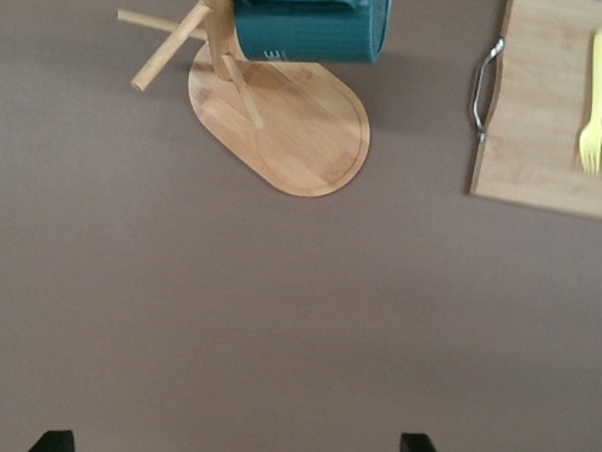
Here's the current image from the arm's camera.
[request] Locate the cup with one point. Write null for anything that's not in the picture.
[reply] (318, 3)
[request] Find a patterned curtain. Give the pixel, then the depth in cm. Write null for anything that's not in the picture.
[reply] null
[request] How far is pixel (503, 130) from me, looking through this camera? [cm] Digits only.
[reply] 64.2
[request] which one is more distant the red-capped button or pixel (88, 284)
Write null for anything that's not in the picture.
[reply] null
